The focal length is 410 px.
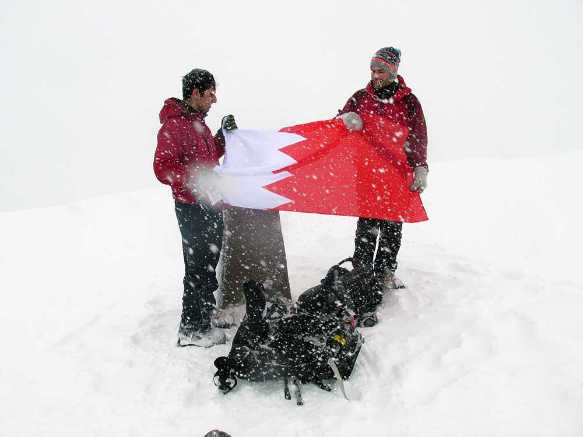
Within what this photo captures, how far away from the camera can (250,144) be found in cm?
386

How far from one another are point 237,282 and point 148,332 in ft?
2.96

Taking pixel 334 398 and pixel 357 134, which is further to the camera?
pixel 357 134

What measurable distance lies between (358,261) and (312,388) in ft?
4.95

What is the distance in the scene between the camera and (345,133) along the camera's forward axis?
385 centimetres

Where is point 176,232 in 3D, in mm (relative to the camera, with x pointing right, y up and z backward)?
(-1723, -206, -6164)

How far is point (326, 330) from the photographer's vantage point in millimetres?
2902

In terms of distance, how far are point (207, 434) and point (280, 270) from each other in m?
1.82

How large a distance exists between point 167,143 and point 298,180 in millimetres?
1226

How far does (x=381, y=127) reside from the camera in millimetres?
3779

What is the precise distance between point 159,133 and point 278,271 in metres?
1.70

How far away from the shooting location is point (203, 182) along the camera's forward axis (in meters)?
3.13

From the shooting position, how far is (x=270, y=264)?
397 cm

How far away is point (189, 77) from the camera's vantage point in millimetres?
3057

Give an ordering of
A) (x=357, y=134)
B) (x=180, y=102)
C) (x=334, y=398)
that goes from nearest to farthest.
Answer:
(x=334, y=398), (x=180, y=102), (x=357, y=134)

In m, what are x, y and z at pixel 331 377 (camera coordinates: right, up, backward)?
(0.27, -1.08, -2.76)

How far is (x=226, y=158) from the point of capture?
149 inches

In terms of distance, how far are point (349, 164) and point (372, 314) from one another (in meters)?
1.37

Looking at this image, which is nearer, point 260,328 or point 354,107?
point 260,328

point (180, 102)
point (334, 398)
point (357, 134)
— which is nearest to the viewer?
point (334, 398)

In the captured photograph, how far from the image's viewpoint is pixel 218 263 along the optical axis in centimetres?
400

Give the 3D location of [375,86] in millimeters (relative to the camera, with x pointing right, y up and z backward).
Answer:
(772, 1210, -3754)
